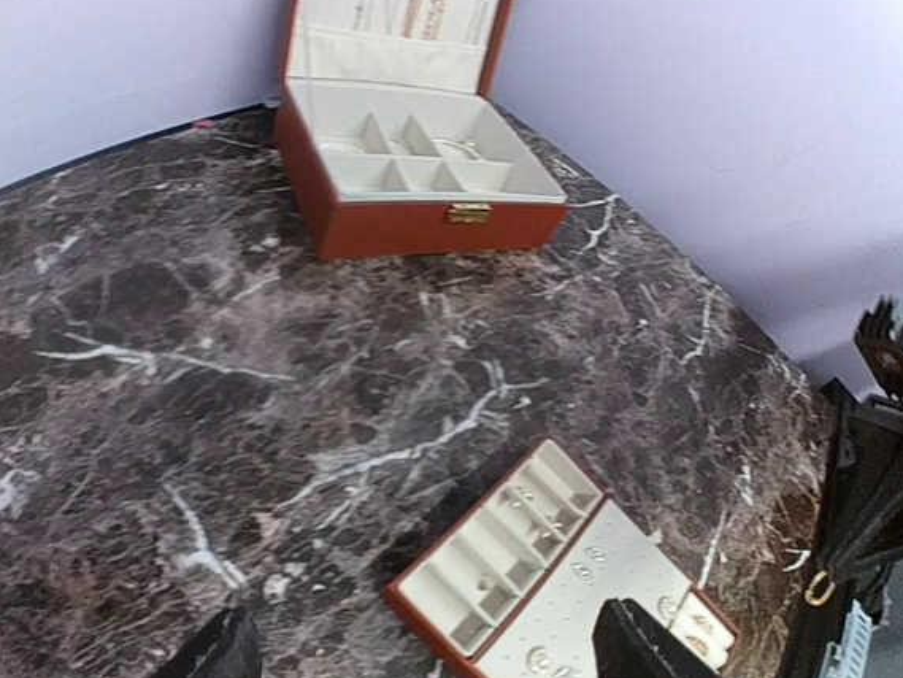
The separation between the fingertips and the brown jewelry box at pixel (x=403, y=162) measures 44cm.
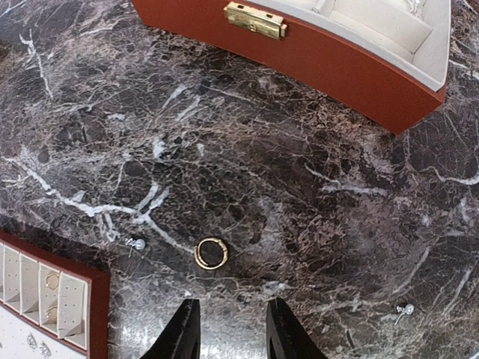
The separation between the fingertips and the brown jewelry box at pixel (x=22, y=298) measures 18cm.
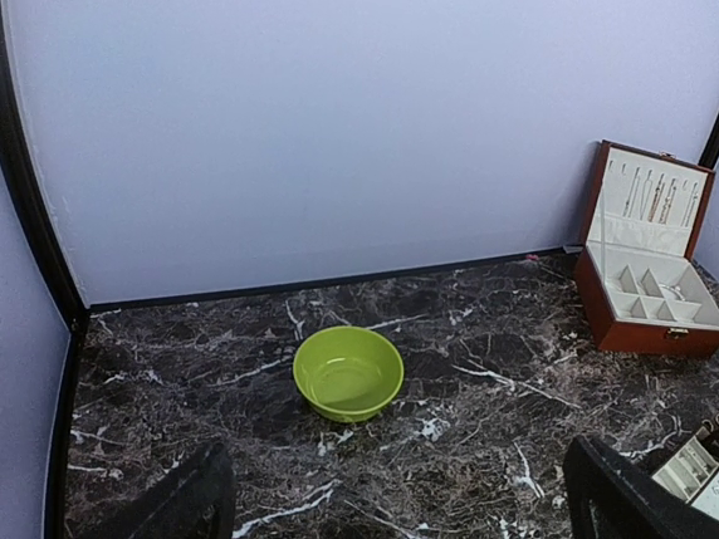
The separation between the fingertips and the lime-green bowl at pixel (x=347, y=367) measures 39cm.
